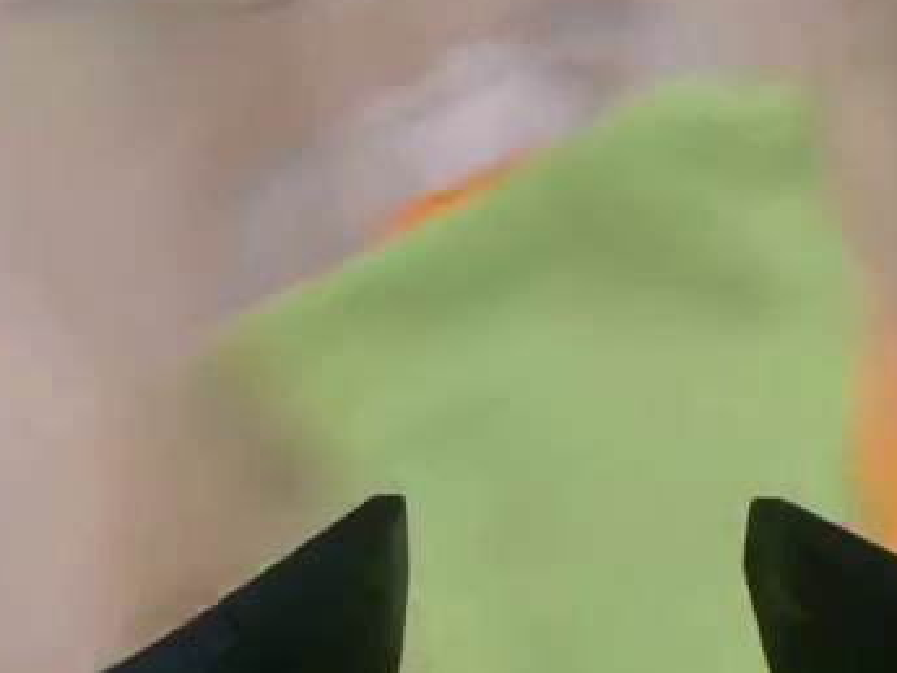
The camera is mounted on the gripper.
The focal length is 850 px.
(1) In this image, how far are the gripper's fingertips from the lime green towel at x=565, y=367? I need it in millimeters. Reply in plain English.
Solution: Distance from the fingertips to the lime green towel at x=565, y=367: 141 mm.
